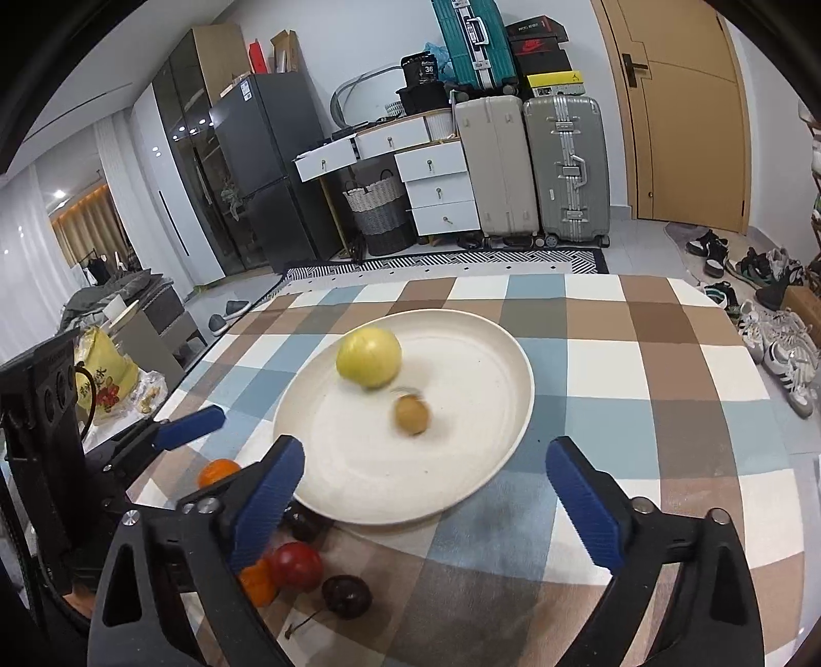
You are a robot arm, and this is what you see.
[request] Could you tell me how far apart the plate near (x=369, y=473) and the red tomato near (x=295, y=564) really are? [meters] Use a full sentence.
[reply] The estimated distance from the red tomato near (x=295, y=564) to the plate near (x=369, y=473) is 0.089 meters.
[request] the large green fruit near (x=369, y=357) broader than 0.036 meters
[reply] yes
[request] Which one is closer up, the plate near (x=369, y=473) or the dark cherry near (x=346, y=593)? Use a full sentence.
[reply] Between the plate near (x=369, y=473) and the dark cherry near (x=346, y=593), the one closer to the camera is the dark cherry.
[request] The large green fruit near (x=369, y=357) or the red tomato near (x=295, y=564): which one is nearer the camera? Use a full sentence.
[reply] Looking at the large green fruit near (x=369, y=357) and the red tomato near (x=295, y=564), what sits nearer the lens is the red tomato.
